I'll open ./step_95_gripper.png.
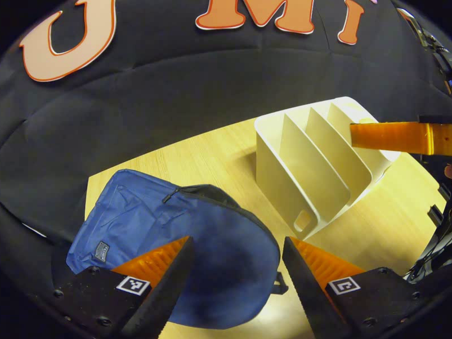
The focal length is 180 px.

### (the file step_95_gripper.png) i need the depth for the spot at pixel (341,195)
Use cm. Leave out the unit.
29

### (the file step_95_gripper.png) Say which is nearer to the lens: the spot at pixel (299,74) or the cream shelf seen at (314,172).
cream shelf seen at (314,172)

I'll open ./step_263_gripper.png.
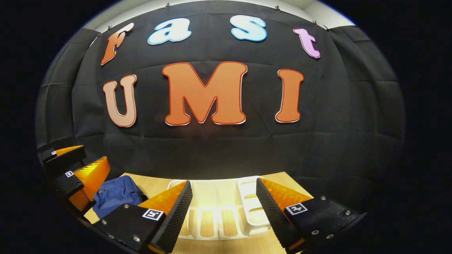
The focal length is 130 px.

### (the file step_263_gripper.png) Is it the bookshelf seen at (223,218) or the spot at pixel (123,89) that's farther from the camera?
spot at pixel (123,89)

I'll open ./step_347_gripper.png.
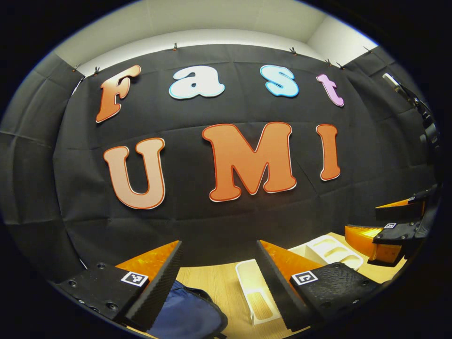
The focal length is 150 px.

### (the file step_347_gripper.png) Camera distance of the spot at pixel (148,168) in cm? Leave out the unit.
54

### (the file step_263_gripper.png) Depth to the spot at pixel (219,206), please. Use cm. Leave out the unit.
42

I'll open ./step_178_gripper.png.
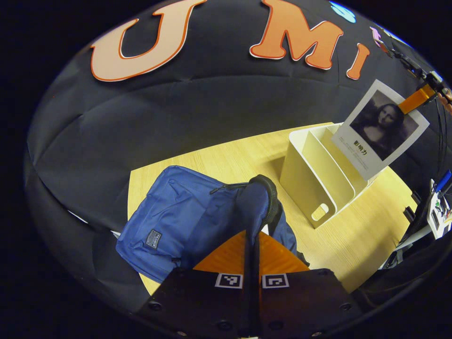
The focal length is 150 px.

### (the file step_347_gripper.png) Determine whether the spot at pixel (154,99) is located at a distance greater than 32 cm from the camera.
Yep

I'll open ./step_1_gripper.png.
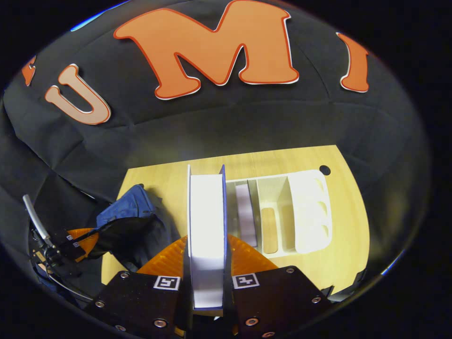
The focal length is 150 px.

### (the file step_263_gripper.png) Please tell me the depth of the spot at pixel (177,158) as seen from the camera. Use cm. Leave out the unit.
58

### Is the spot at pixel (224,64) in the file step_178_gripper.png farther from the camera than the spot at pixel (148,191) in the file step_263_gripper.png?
Nope

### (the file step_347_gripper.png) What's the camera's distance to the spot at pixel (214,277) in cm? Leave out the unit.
50

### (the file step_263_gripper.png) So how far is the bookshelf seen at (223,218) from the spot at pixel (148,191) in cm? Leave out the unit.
42

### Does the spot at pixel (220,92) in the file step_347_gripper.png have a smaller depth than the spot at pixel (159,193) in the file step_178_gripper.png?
Nope

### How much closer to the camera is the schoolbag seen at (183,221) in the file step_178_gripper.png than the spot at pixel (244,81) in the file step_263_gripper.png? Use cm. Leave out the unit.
17

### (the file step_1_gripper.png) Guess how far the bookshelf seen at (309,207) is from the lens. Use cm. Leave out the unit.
34

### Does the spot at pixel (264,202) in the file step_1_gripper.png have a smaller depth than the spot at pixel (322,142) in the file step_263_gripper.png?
Yep

